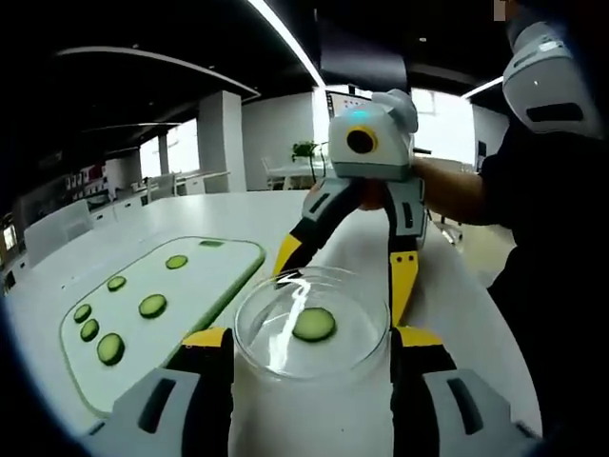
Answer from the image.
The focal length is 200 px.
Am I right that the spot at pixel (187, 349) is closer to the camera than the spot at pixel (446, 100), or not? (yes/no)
yes

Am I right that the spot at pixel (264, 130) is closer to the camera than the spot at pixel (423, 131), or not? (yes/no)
no

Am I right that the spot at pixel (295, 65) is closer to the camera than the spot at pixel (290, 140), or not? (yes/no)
yes

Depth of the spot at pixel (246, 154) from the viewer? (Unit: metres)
4.78 m

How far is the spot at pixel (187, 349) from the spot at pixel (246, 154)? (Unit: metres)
5.40 m

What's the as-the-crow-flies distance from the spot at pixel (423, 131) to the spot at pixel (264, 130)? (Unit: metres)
3.88 m

